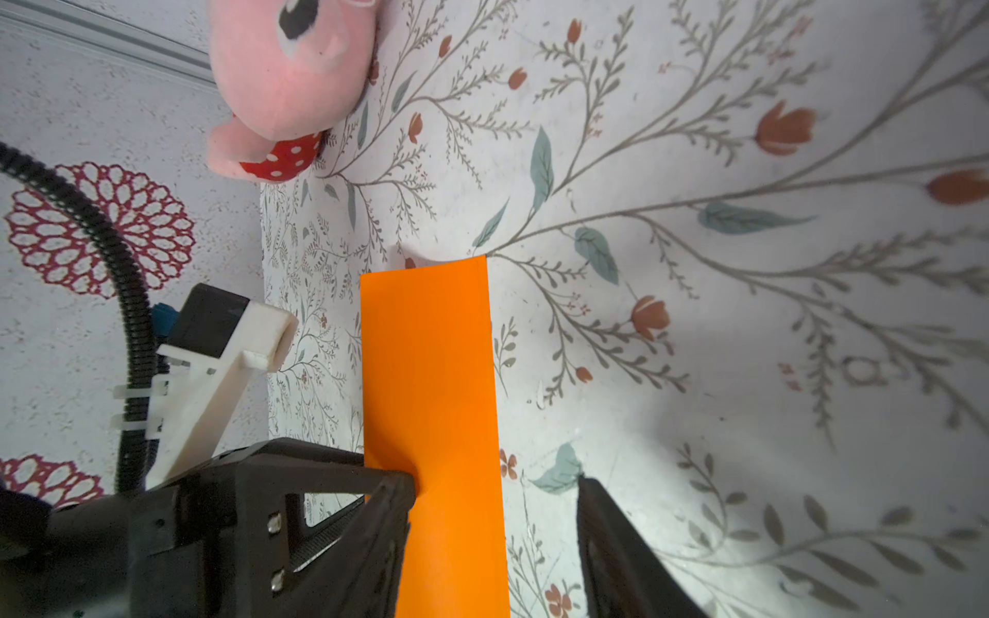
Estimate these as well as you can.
Seen from the wrist camera, if a straight sideways move brings the gripper against the pink plush toy, which side of the pink plush toy, right or left, stays untouched? Left.
Rotate the picture 90 degrees anticlockwise: which edge, top or bottom, is the pink plush toy now closer to? Bottom.
